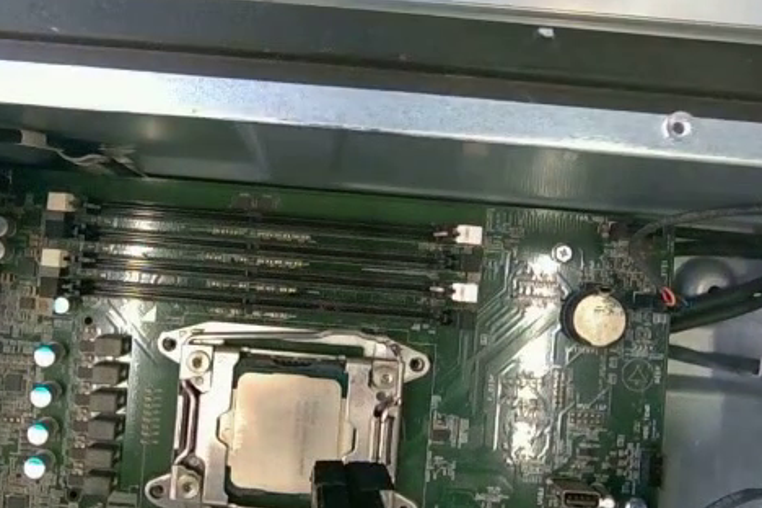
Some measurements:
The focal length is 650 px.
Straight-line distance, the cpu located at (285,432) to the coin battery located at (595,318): 12.5 cm.
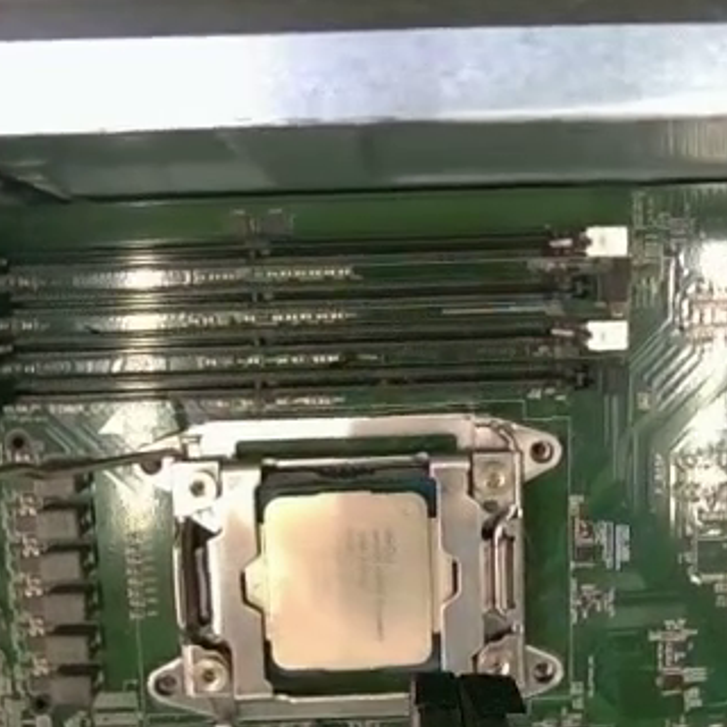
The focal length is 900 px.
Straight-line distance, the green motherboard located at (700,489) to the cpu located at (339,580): 9.2 cm.
